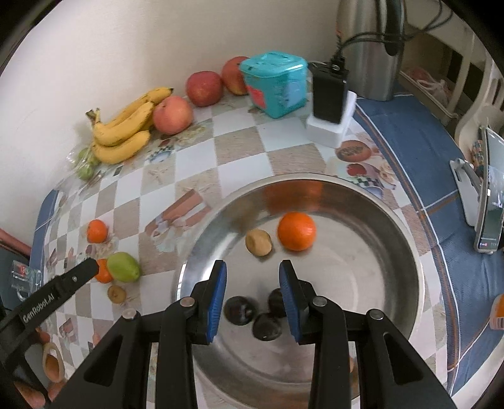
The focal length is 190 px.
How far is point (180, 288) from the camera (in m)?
0.17
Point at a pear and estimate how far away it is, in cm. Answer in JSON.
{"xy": [123, 266], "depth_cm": 19.2}
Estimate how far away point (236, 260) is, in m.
0.20
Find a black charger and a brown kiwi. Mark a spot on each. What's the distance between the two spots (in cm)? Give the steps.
Black charger: pixel (329, 98), depth ≈ 17.4 cm
Brown kiwi: pixel (258, 242), depth ≈ 18.0 cm
Offset across the image ≈ 17.7 cm
Depth offset = 18.0 - 17.4 = 0.6 cm
Straight-line distance = sqrt(offset across the image^2 + depth offset^2) = sqrt(17.7^2 + 0.6^2) = 17.7 cm
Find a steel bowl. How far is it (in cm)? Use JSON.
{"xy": [386, 236], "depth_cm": 15.4}
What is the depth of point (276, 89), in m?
0.22
